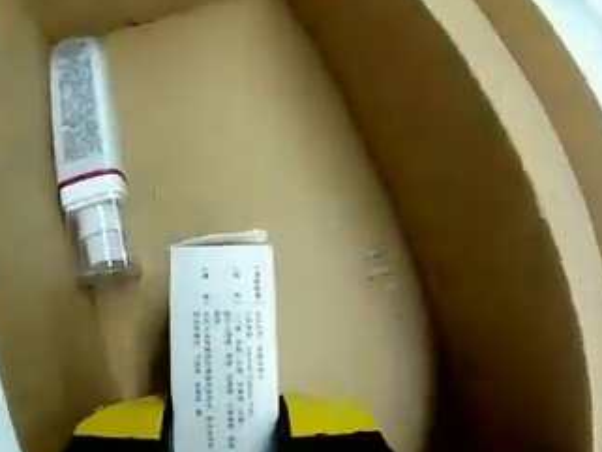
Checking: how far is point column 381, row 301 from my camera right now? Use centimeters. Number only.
17.7
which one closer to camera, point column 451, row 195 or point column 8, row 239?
point column 8, row 239
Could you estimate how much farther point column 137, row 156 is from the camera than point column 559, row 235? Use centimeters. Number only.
6.7
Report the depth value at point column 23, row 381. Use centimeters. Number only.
7.9
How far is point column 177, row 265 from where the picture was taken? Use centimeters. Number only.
10.1
